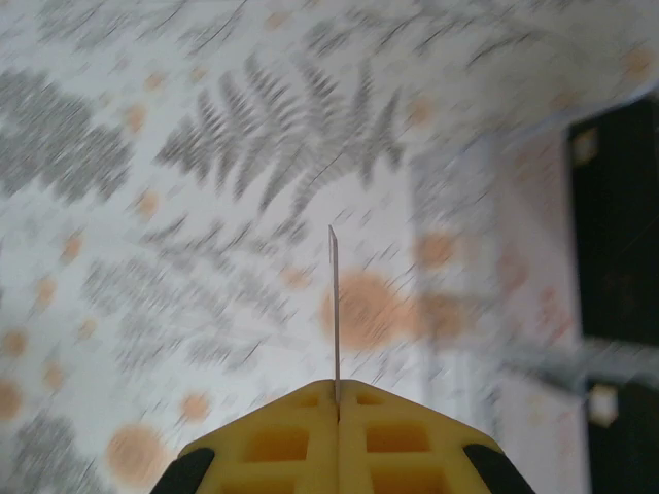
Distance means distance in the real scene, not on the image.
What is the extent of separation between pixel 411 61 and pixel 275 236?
0.431 ft

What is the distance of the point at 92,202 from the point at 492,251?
0.842ft

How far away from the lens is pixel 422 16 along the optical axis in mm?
235

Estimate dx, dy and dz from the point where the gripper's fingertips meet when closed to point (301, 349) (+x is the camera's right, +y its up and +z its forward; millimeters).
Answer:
(-20, -26, 147)

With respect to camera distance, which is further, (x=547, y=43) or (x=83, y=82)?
(x=83, y=82)

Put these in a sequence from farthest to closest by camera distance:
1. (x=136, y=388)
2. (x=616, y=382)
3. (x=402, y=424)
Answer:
(x=136, y=388) → (x=616, y=382) → (x=402, y=424)

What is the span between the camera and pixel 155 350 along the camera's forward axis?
25.6cm

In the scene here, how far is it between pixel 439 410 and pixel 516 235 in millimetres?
107

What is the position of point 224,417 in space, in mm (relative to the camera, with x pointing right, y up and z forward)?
(-66, -105, 246)

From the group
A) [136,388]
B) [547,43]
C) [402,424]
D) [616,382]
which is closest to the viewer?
[402,424]

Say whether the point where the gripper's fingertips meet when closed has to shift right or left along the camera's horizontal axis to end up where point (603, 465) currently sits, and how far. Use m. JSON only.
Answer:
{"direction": "right", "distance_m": 0.094}

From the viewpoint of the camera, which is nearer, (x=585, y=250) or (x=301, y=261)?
(x=585, y=250)

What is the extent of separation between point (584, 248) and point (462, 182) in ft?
0.299

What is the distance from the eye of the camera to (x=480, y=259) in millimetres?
224

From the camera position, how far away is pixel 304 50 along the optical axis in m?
0.247

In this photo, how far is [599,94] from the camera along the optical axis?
217mm

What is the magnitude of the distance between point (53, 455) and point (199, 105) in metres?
0.252

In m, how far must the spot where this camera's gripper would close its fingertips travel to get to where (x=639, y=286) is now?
0.108

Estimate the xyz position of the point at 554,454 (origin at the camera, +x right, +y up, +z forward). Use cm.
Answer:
(11.9, -11.2, 21.4)

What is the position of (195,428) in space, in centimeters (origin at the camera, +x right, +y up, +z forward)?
(-8.6, -11.3, 24.9)

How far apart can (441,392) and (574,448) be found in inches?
2.90

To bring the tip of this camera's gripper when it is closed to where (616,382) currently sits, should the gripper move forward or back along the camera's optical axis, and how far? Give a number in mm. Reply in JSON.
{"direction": "forward", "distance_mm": 42}

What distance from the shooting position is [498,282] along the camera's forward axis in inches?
8.75

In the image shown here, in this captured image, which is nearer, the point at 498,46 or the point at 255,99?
the point at 498,46

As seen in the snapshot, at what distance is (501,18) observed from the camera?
0.227m

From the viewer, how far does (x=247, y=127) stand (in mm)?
251

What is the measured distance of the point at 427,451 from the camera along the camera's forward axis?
0.066 metres
